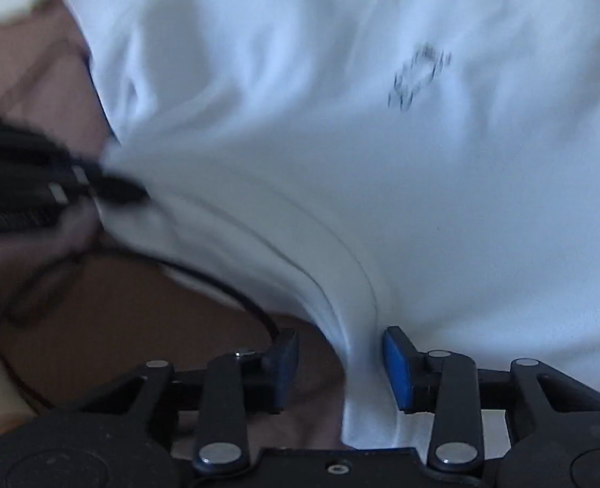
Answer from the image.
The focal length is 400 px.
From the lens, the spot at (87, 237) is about 10 inches away.
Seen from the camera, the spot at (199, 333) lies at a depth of 8 inches.
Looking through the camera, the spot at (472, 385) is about 3 inches away.
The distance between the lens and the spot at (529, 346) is 6 inches.
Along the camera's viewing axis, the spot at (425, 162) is 8 inches out.
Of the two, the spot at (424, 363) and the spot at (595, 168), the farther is the spot at (595, 168).
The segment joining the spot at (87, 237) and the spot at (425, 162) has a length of 9 inches.
